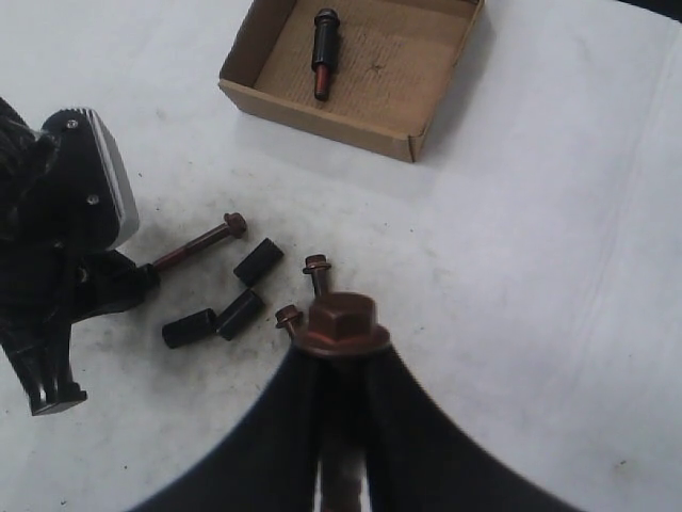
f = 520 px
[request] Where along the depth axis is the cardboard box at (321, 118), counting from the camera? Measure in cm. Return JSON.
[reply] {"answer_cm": 36.3}
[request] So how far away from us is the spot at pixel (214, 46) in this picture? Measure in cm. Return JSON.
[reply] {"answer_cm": 44.3}
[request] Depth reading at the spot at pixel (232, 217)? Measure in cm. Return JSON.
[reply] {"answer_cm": 37.3}
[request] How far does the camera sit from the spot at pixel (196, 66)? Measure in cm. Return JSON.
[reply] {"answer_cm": 44.0}
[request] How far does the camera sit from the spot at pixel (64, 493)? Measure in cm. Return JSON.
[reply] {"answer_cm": 34.7}
